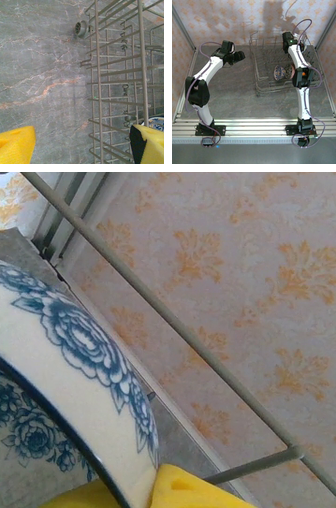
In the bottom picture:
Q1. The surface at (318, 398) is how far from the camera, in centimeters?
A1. 33.4 cm, roughly.

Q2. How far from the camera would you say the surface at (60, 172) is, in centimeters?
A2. The camera is 33.8 cm from the surface at (60, 172).

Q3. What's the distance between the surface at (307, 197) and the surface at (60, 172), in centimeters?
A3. Around 21.8 cm.

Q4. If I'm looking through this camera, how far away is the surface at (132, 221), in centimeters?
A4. Depth: 35.5 cm.

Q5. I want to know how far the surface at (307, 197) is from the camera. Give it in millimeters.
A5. About 272 mm from the camera.

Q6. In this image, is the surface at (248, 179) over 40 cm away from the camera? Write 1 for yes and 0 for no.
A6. 0

